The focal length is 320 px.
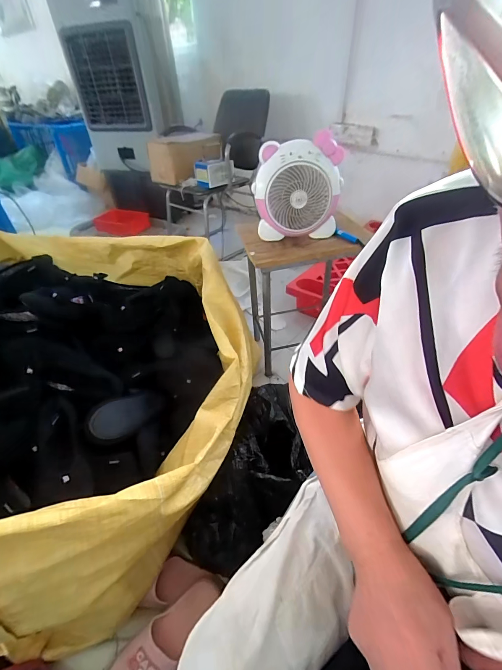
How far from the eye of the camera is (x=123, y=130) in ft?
7.400

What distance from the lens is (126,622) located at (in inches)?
27.00

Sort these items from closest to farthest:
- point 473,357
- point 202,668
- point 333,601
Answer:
point 473,357, point 202,668, point 333,601

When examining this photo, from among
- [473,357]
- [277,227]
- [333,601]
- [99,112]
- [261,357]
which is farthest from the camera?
[99,112]

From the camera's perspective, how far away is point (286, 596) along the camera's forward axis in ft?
1.215

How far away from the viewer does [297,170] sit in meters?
0.904

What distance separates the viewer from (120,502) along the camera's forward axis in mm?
495

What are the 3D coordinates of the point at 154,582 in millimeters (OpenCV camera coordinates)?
(-204, 522, 682)

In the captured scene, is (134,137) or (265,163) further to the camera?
(134,137)

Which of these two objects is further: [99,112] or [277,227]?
[99,112]

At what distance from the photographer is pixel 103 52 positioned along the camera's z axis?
205.3 cm

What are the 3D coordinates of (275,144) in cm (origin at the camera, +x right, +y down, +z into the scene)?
(6.9, -52.5, 89.5)

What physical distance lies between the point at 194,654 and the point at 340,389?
1.028 ft

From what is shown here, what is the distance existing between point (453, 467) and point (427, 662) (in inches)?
6.28

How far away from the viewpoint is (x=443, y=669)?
255 mm

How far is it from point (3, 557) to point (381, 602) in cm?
48.6

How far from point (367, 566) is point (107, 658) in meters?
0.679

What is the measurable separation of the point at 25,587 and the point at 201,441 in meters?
0.328

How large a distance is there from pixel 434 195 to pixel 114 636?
0.943 metres

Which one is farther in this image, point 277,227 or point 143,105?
point 143,105

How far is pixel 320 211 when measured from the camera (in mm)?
964

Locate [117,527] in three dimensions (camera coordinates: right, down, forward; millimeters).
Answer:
(-204, 294, 495)

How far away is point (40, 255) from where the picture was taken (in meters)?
1.498
